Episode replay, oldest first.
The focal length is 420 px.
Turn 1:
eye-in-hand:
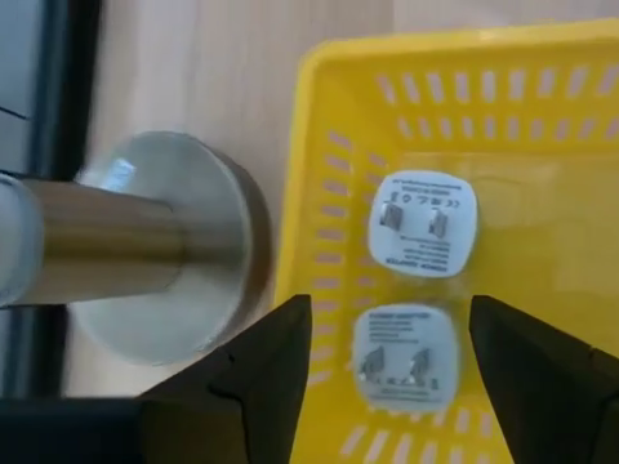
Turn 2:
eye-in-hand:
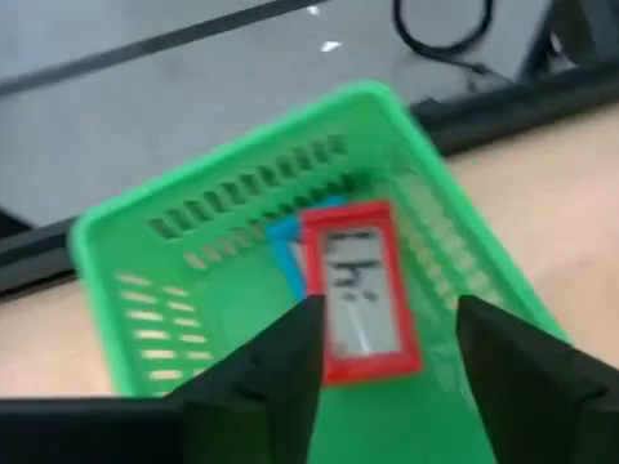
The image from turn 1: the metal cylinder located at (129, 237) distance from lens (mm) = 154
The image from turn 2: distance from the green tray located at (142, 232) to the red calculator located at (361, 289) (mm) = 80
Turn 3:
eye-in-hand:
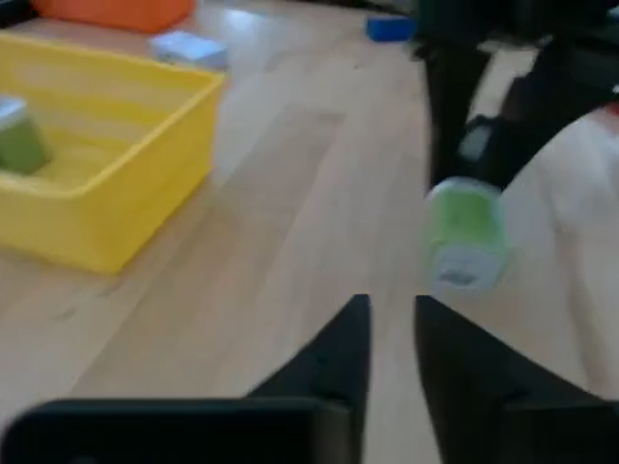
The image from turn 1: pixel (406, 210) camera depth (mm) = 111
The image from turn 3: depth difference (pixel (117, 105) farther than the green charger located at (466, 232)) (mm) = 102
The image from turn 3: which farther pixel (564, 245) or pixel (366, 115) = pixel (366, 115)
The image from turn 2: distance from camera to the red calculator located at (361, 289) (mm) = 145
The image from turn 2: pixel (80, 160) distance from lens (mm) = 1280
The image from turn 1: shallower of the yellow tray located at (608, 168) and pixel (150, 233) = yellow tray located at (608, 168)
